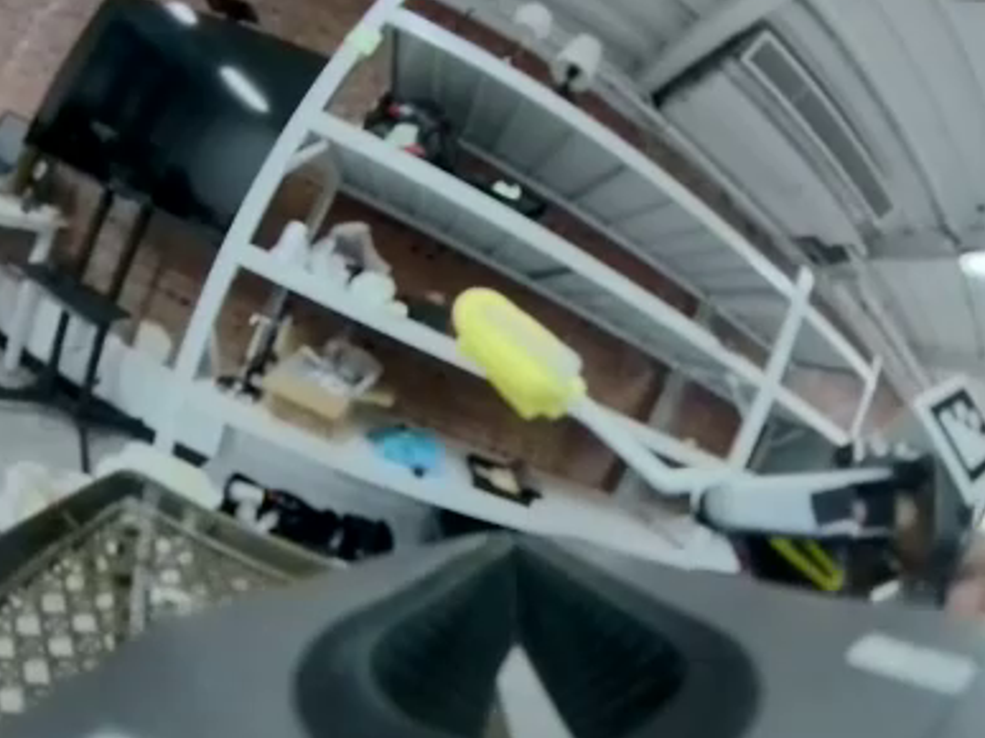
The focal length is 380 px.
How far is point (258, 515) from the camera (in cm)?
105.9
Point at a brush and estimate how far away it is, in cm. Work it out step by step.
Position in the image: (520, 355)
Edge pixels: (454, 308), (682, 492)
Span in pixels = sqrt((682 - 454)^2 + (492 - 308)^2) = 293 px
Physical span ≈ 16.7 cm
Distance from the camera = focal length * physical span / span in pixels = 380 * 16.7 / 293 = 21.7 cm
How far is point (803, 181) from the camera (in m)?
1.581
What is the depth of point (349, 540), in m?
1.180
